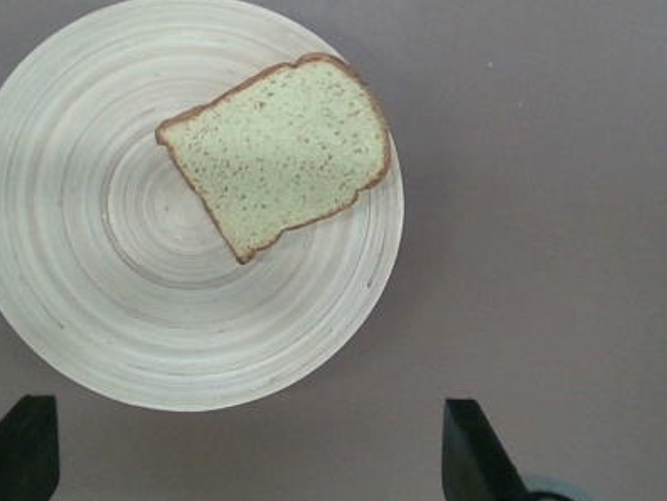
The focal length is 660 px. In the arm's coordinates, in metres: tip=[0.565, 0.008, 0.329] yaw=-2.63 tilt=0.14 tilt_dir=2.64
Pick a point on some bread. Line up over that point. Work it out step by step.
Bread: at (283, 149)
Spot straight below the gripper: (247, 165)
Gap right in the image ≈ 0.025 m
Gap up in the image ≈ 0.012 m
Image right, in the arm's axes = (cos(yaw), sin(yaw)) = (cos(-2.63), sin(-2.63)) = (-0.872, -0.490)
Image up, in the arm's axes = (-sin(yaw), cos(yaw)) = (0.490, -0.872)
Move = gap right × image right + gap up × image up = 0.025 × (-0.872, -0.490) + 0.012 × (0.490, -0.872) = (-0.016, -0.023) m
Goal = tip + move = (0.565, 0.008) + (-0.016, -0.023) = (0.549, -0.015) m
Length of the move = √((-0.016)² + (-0.023)²) = 0.028 m
Lined up to begin with (within 0.02 m)? 0.028 ≥ 0.02, so no
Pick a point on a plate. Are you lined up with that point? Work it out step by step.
Plate: at (108, 267)
Spot straight below the gripper: (247, 165)
Gap right in the image ≈ -0.107 m
Gap up in the image ≈ -0.078 m
Image right, in the arm's axes = (cos(yaw), sin(yaw)) = (cos(-2.63), sin(-2.63)) = (-0.872, -0.490)
Image up, in the arm's axes = (-sin(yaw), cos(yaw)) = (0.490, -0.872)
Move = gap right × image right + gap up × image up = -0.107 × (-0.872, -0.490) + (-0.078) × (0.490, -0.872) = (0.055, 0.120) m
Goal = tip + move = (0.565, 0.008) + (0.055, 0.120) = (0.620, 0.128) m
Length of the move = √(0.055² + 0.120²) = 0.132 m
Lined up (within 0.02 m)? 0.132 ≥ 0.02, so no
